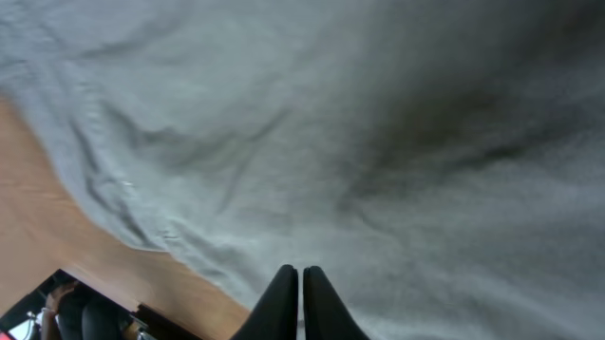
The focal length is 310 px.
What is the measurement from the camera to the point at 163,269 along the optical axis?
0.346m

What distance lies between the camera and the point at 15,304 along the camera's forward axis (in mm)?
678

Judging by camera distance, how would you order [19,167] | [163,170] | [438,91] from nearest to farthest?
[438,91] < [163,170] < [19,167]

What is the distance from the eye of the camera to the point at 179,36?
0.436 feet

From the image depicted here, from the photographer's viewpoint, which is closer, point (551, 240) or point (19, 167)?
point (551, 240)

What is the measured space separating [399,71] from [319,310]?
2.99 inches

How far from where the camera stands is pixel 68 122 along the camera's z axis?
0.224m

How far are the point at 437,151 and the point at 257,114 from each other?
0.247 ft

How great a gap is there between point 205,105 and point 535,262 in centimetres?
14.9

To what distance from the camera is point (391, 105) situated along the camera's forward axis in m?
0.106

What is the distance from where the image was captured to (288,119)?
0.131 m

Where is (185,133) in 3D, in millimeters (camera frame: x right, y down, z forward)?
(-62, -19, 161)

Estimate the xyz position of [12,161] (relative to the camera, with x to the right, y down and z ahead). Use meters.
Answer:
(-0.431, -0.012, 0.449)

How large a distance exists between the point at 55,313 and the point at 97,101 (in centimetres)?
192.2

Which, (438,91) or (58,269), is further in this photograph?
(58,269)

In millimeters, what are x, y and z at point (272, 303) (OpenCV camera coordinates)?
(-7, 29, 67)

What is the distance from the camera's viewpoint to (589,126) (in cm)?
8.3

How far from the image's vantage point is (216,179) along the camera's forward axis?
0.530ft

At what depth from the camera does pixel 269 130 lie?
5.42 inches

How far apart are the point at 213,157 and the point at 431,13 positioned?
11.5 centimetres

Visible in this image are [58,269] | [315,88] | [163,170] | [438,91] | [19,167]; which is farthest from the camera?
[58,269]

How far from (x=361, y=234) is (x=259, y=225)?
56 mm

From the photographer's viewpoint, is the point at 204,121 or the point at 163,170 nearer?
the point at 204,121
